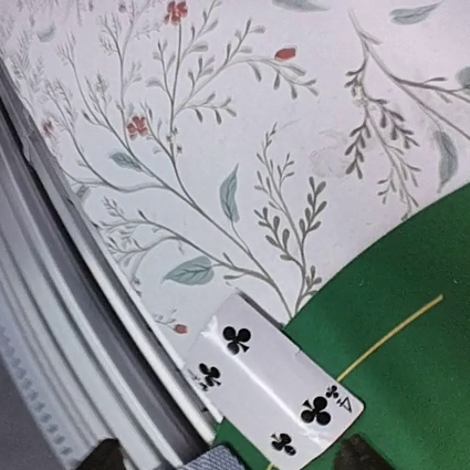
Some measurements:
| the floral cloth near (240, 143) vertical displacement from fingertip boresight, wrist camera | Up 6 cm |
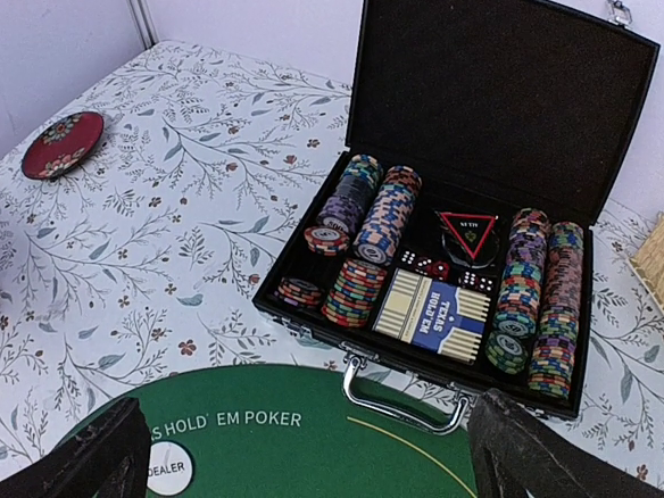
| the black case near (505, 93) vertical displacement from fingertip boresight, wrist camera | Up 6 cm |
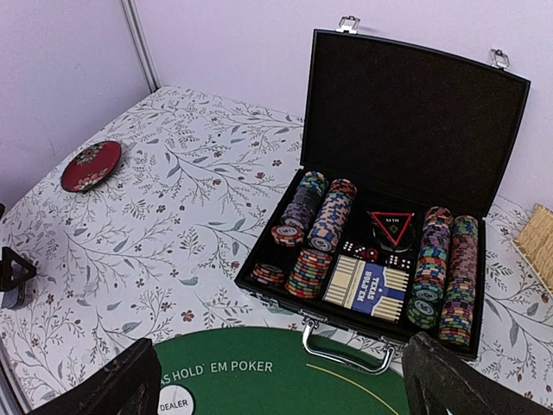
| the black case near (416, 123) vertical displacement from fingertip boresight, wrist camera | Up 4 cm |
